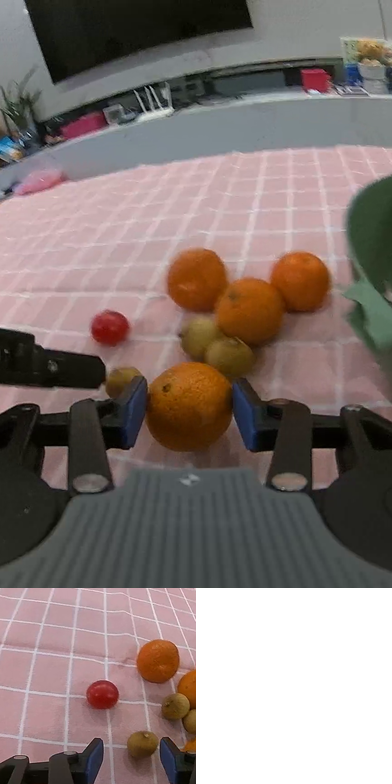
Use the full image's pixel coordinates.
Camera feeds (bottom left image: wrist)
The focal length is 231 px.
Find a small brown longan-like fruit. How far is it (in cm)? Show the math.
Location: (142, 743)
Endpoints: (139, 731), (145, 757)
Size in pixels = sqrt((145 - 139)**2 + (757 - 731)**2) = 27 px
Actual size ~ 2.3 cm
Depth = focal length * actual size / size in pixels = 231 * 2.3 / 27 = 19.7 cm
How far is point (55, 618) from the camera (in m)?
0.266
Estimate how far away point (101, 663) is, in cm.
24.8
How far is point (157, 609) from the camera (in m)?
0.349
